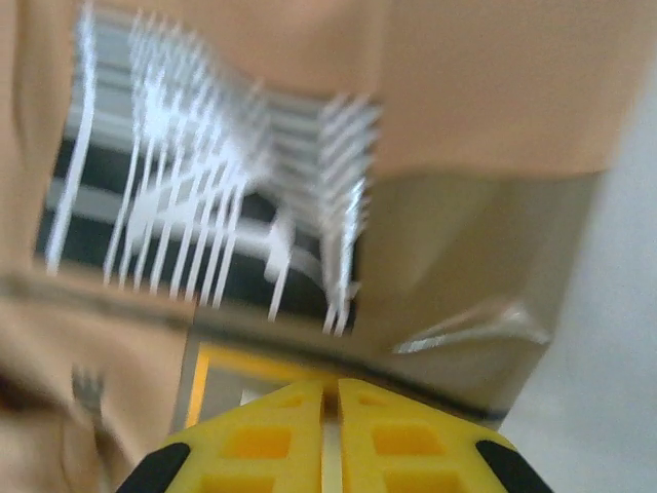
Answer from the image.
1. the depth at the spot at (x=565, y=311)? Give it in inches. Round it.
3 inches
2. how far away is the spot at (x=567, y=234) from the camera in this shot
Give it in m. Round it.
0.08 meters
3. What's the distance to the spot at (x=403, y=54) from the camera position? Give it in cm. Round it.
8 centimeters
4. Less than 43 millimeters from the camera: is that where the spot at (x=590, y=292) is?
No
